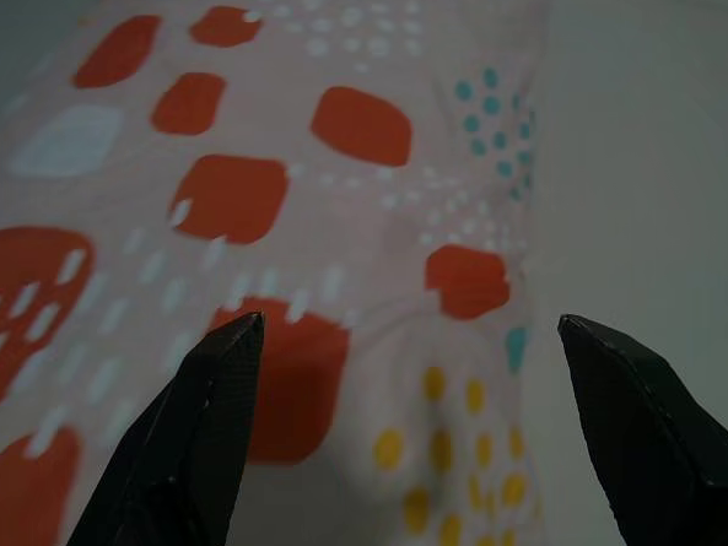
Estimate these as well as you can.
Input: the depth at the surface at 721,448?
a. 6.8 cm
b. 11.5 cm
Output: a
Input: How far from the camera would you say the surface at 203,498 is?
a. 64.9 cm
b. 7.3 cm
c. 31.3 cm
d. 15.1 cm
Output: b
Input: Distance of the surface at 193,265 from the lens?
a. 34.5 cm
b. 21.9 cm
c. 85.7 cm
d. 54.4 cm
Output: b
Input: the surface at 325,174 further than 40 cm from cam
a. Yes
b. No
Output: b
